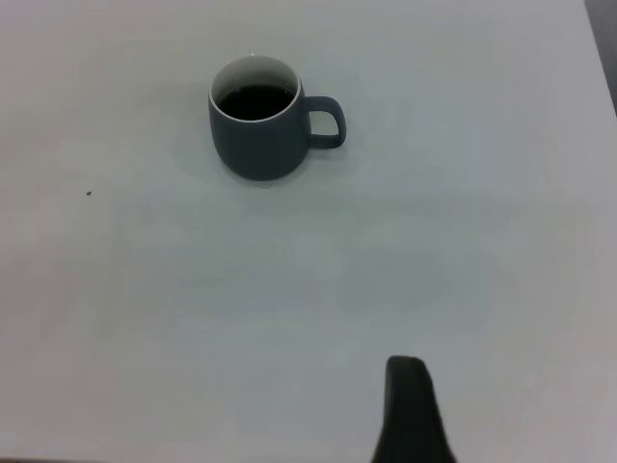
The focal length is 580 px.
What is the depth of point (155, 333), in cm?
48.7
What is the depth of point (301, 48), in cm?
64.2
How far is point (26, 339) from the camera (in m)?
0.485
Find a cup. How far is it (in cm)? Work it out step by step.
Location: (262, 149)
Edges: (241, 58), (298, 165)
Size in pixels = √((298 - 241)² + (165 - 58)²) = 121 px
Real size ≈ 11.1 cm
Depth = focal length × real size / size in pixels = 580 × 11.1 / 121 = 53.2 cm
